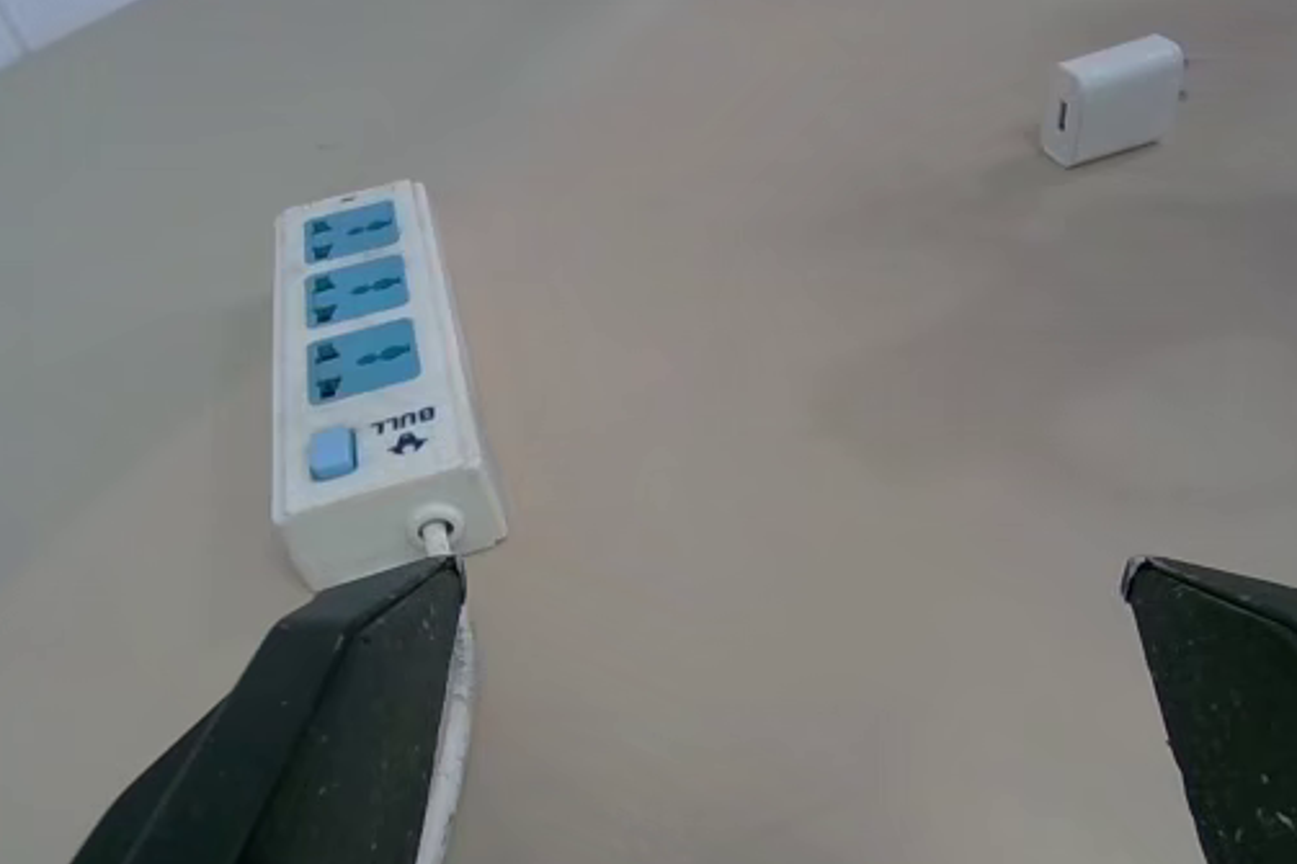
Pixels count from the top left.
> How wide must the gripper open to fit around the charger at (1115, 99)?
1.5 inches
> Checking: how far is the charger at (1115, 99) from my camera right now?
14.2 inches
> What size is the charger at (1115, 99) along its longest edge?
2.1 inches
> So how far away from us is the strip at (372, 372) in this picture?
10.7 inches
> Let me check the distance from the charger at (1115, 99) to the strip at (372, 372).
10.9 inches
